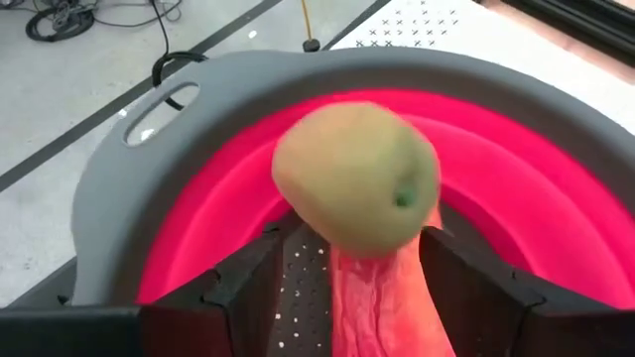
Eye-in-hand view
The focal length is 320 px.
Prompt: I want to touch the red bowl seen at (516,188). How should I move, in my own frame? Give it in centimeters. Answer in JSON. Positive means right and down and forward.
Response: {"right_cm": 7.7, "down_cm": -0.4, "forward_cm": 3.6}

